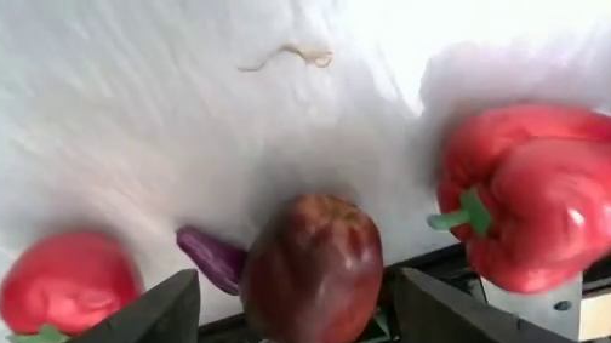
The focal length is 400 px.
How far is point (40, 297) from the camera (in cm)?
17.9
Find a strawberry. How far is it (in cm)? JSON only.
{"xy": [66, 285], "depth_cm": 18.1}
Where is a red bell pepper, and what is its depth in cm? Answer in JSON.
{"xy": [530, 195], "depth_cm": 13.6}
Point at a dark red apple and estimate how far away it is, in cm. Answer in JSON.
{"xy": [312, 273], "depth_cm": 16.2}
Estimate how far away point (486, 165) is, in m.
0.15
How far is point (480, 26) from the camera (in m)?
0.15
